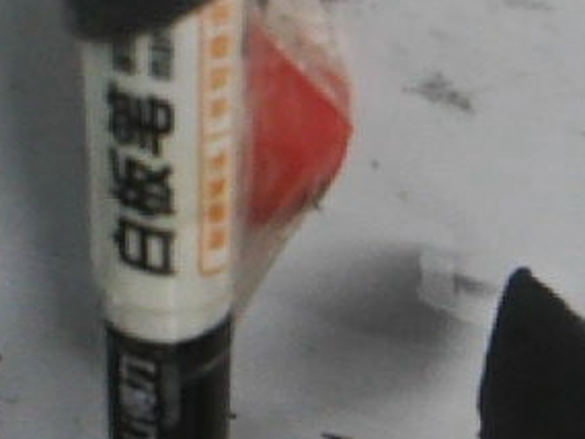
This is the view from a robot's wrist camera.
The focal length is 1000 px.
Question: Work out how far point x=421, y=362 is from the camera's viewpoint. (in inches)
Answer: About 5.7 in.

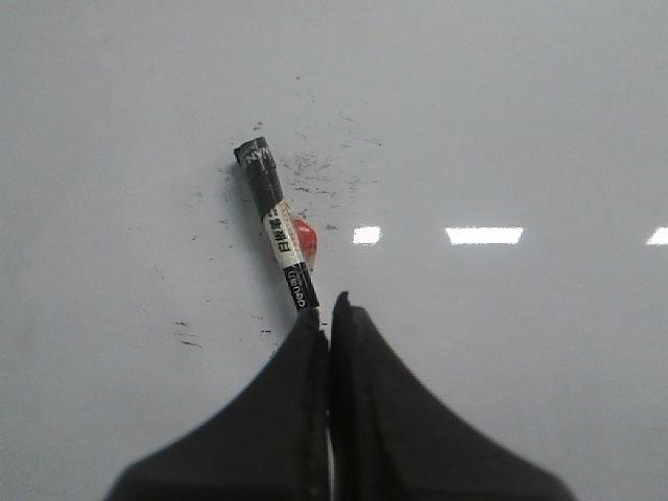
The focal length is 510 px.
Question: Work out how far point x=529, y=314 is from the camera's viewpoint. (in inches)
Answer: About 13.0 in.

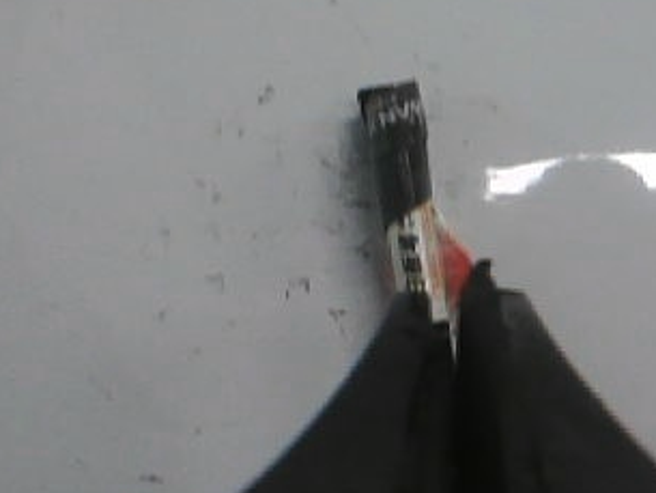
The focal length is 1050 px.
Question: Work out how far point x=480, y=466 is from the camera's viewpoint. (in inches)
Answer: About 4.1 in.

